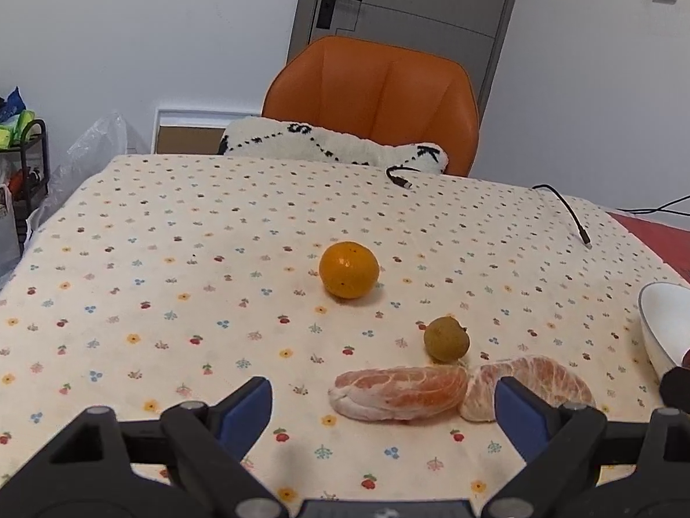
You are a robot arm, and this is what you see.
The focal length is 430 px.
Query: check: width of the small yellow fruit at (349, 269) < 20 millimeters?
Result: No
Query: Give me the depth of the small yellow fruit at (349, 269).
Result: 27.4 centimeters
